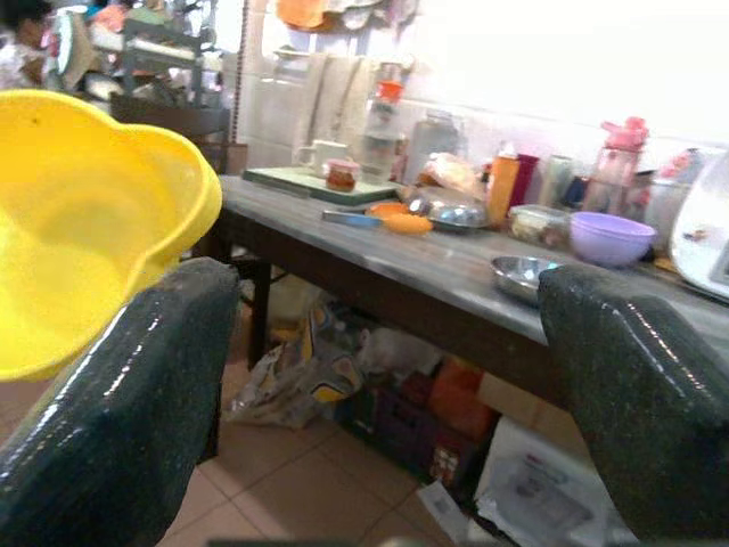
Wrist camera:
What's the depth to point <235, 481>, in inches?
Roughly 42.4 inches.
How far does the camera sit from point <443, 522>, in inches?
Roughly 41.6 inches.
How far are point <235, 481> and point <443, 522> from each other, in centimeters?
Roughly 49.3 centimeters.
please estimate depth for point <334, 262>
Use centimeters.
Roughly 71.4 centimeters.
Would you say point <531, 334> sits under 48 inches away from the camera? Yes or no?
Yes.
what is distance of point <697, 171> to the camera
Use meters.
Roughly 0.900 meters.
